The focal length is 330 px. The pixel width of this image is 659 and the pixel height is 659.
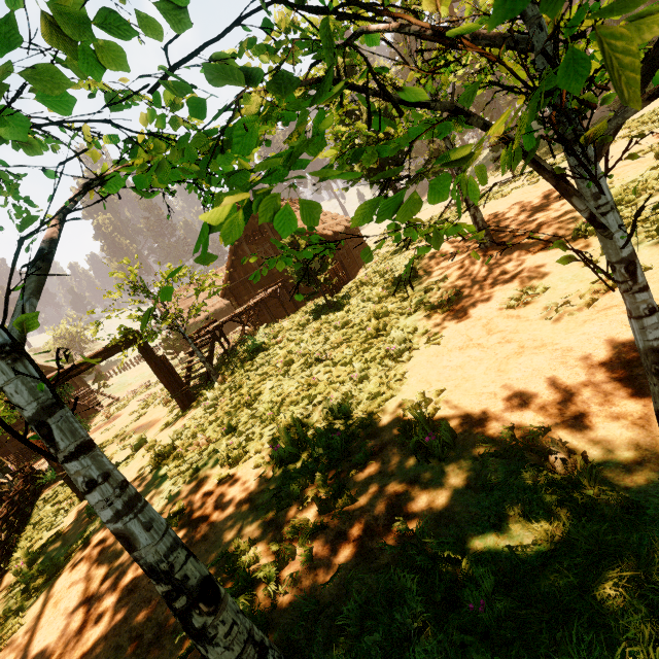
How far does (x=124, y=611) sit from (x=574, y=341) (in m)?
7.30

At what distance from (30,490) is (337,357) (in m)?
12.9

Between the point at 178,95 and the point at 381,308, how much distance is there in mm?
8698

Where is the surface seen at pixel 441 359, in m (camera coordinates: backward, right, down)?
(-6.52, 2.21, 0.60)

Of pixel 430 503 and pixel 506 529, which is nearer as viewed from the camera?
pixel 506 529

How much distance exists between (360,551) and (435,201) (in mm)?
3660

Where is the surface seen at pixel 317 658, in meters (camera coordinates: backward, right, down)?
(-2.72, -0.10, 2.71)

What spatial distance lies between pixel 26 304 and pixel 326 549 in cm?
361

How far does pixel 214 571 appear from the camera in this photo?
4.21 m

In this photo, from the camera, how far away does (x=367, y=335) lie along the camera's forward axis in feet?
30.1

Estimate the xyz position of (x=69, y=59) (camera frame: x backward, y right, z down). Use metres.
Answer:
(-1.69, -1.33, -1.39)

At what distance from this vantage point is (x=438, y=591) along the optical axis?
2678 mm

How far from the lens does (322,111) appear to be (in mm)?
1448

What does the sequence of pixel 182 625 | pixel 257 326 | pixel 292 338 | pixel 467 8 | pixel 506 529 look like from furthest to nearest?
pixel 257 326 > pixel 292 338 > pixel 467 8 > pixel 506 529 > pixel 182 625

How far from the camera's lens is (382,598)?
2885 mm

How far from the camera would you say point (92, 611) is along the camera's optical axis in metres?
4.76

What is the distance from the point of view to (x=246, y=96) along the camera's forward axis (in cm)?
103

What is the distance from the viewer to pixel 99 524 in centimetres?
728

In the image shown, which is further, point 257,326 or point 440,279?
point 257,326

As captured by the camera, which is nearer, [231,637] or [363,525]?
[231,637]

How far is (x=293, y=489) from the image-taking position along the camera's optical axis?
4.87m

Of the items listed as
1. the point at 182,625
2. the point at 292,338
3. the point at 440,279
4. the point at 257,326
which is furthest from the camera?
the point at 257,326

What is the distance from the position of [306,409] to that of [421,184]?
68.9m
